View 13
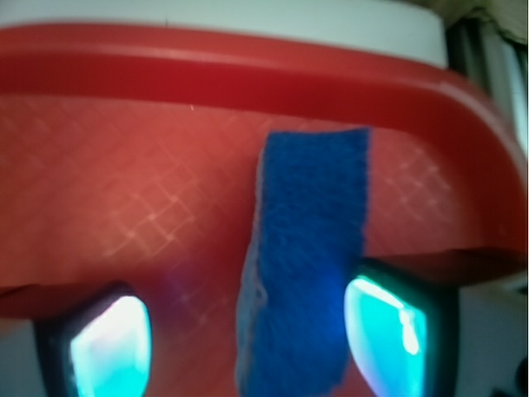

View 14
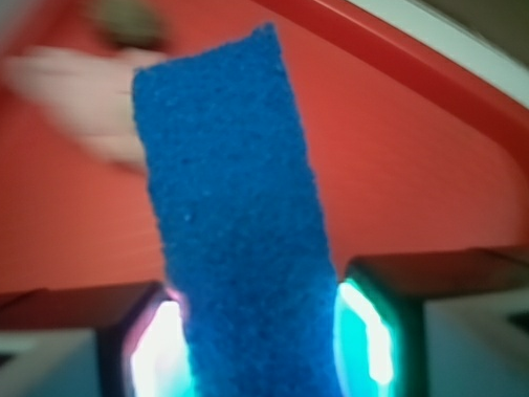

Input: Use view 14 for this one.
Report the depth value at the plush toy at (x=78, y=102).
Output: About 6.8 inches
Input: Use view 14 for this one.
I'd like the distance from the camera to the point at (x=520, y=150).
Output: About 7.4 inches
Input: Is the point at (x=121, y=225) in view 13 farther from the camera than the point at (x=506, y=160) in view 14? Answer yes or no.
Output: No
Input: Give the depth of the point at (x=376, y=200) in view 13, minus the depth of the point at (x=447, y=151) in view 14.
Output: -3.2 inches
